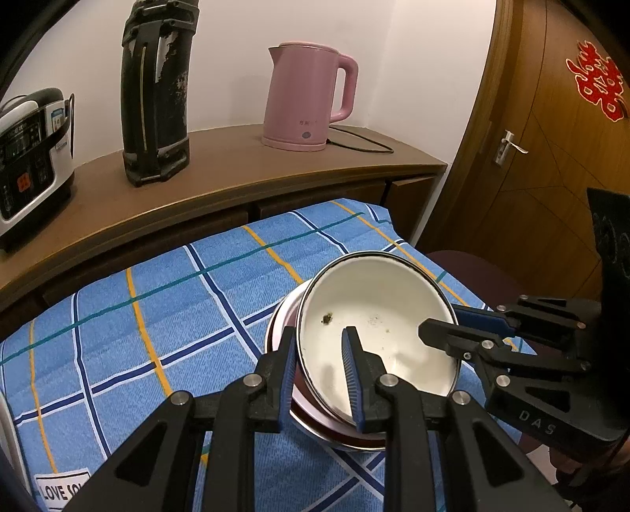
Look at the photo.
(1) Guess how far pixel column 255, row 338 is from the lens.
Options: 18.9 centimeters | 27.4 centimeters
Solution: 18.9 centimeters
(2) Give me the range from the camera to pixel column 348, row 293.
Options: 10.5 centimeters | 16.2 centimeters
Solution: 16.2 centimeters
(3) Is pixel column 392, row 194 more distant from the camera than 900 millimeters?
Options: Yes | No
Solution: No
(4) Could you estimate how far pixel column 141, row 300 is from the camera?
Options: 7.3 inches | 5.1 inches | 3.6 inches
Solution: 7.3 inches
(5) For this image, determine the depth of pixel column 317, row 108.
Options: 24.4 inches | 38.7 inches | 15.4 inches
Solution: 15.4 inches
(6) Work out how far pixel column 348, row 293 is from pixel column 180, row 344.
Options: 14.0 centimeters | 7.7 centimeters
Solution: 14.0 centimeters
